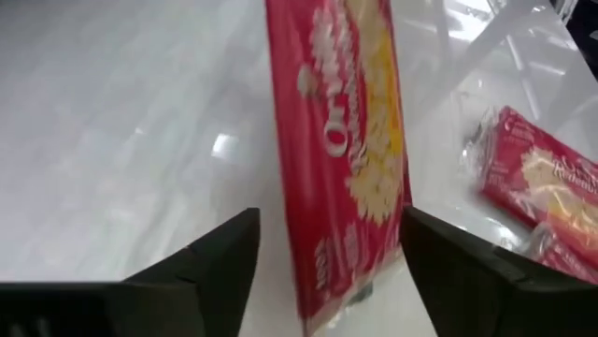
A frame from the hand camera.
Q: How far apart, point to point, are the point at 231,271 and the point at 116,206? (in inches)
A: 4.0 inches.
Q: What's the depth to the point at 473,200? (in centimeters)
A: 22.4 centimeters.
